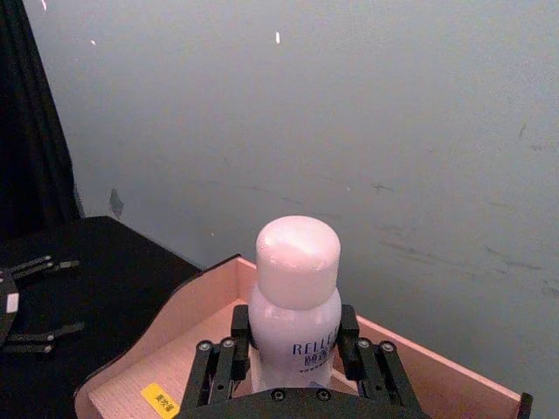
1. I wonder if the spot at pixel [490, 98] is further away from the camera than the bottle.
yes
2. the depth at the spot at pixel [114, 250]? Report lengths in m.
about 0.669 metres
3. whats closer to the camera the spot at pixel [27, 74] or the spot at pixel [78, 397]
the spot at pixel [78, 397]
